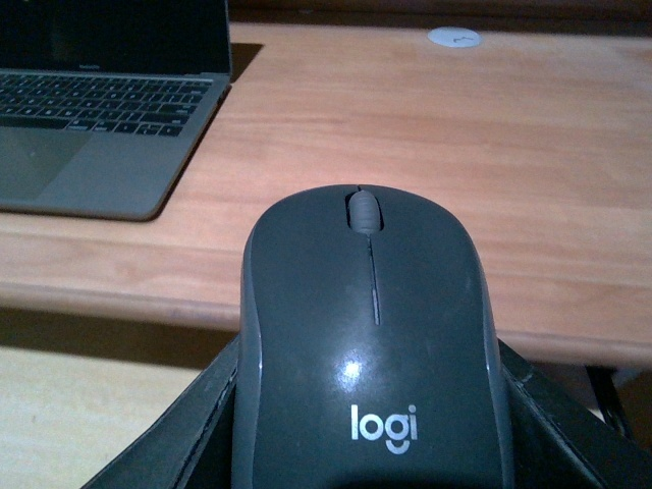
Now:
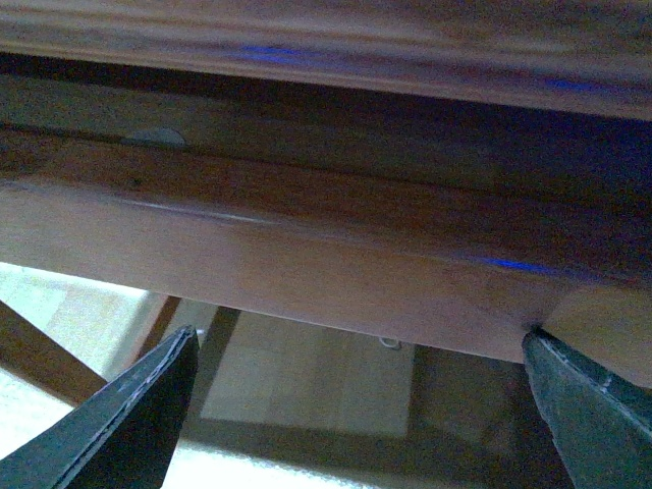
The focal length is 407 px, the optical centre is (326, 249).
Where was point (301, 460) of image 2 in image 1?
out of view
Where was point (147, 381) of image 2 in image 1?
on the gripper
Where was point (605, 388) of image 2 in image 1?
on the gripper
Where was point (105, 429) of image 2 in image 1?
on the gripper
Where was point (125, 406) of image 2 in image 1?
on the gripper
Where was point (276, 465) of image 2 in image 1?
out of view
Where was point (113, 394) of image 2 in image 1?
on the gripper
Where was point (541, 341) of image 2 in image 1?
on the gripper
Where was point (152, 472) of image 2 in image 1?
on the gripper
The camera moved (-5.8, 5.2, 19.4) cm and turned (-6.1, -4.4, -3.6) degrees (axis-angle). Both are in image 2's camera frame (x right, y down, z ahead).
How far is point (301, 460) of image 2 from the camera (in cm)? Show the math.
Match in image 1: out of view, so can't triangulate
Depth ≈ 71.4 cm
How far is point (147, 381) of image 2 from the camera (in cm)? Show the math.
Match in image 1: it moves with the camera, so can't triangulate
Depth ≈ 7.7 cm
